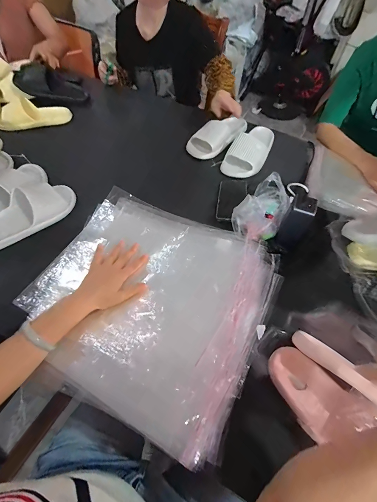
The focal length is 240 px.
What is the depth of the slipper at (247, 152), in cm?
78.2
